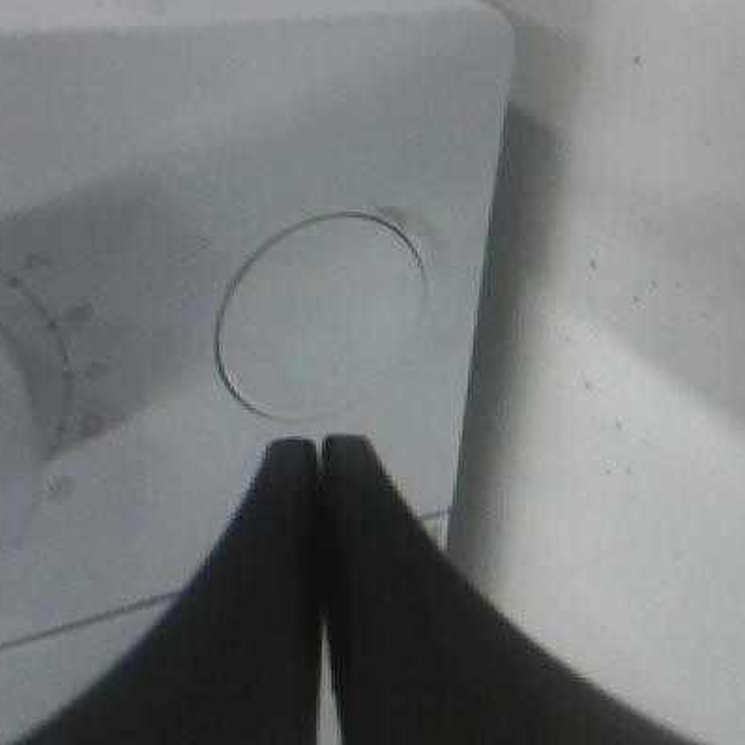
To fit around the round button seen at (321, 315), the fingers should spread 3 centimeters.
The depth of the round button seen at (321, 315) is 14 centimeters.
